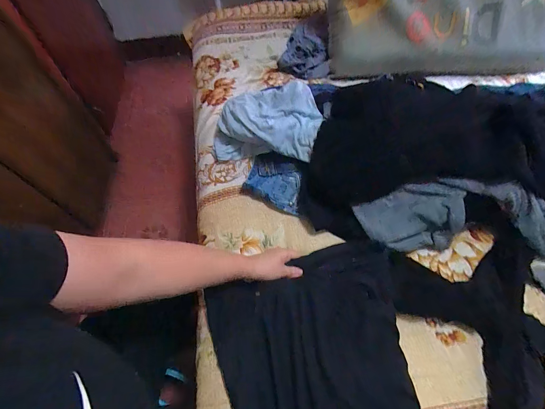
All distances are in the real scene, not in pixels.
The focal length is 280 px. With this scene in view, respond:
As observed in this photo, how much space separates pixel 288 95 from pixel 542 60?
0.75m

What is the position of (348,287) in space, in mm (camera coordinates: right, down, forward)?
(139, 152, 510)

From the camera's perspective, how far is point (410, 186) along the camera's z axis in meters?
0.53

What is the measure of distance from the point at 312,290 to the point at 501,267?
13.13 inches

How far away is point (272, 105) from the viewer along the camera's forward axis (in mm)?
623

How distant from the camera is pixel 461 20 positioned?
0.74 meters

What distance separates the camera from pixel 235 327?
51.6 centimetres

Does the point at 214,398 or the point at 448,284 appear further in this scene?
the point at 448,284

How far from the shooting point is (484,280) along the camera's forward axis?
1.594 feet

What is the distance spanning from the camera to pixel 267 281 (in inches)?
20.40

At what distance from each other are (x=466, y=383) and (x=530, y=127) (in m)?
0.51

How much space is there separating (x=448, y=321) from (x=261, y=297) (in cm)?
33.9

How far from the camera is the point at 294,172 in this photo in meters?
0.63

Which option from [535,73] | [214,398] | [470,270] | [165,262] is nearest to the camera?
[165,262]

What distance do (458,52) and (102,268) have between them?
99.3 cm

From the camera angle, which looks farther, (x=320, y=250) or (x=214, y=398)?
(x=320, y=250)

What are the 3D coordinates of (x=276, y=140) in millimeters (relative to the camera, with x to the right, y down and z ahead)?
(9, -135, 590)

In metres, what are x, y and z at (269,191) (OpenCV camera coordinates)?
(-0.007, -0.027, 0.602)

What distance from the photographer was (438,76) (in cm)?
80.6

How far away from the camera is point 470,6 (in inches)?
28.45

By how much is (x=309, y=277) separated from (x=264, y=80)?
590 millimetres

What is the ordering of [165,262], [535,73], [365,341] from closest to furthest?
[165,262], [365,341], [535,73]

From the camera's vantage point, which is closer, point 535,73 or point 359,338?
point 359,338
